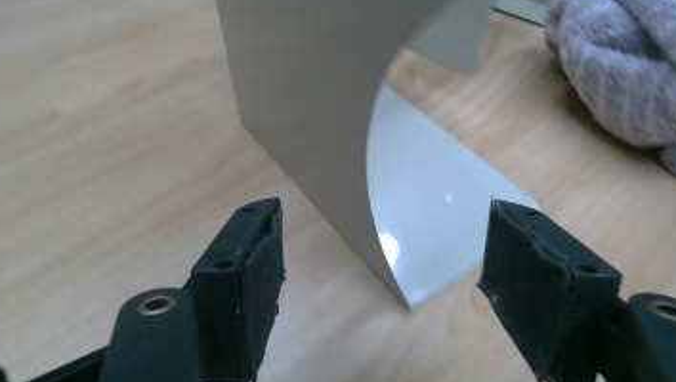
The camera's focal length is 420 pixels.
the surface at (6,360) distance from the surface at (186,140): 12 centimetres
the surface at (552,109) z distance from camera: 24 centimetres
depth to the surface at (254,254): 8 centimetres
proximity winner the surface at (549,239) vs the surface at (149,109): The surface at (549,239)
the surface at (671,165) distance from viewpoint: 20 centimetres
depth difference (the surface at (186,140) farther than the surface at (6,360)): 8 centimetres
